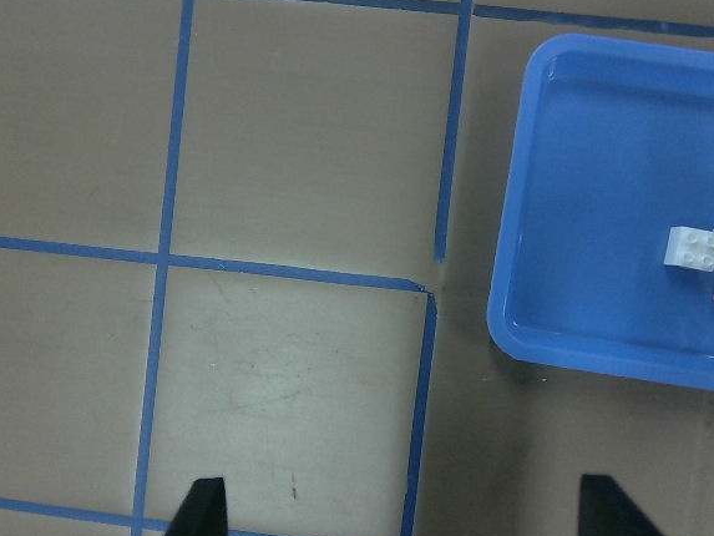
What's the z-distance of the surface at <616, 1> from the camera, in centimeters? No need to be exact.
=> I'd estimate 49 centimeters.
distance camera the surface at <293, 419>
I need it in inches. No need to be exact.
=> The camera is 20 inches from the surface at <293, 419>.
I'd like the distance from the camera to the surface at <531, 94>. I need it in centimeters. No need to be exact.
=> I'd say 46 centimeters.
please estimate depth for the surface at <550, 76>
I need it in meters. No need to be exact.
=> I'd estimate 0.49 meters.
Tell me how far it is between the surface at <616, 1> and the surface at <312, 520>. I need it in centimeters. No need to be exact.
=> Around 52 centimeters, point to point.
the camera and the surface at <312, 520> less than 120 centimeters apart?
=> yes
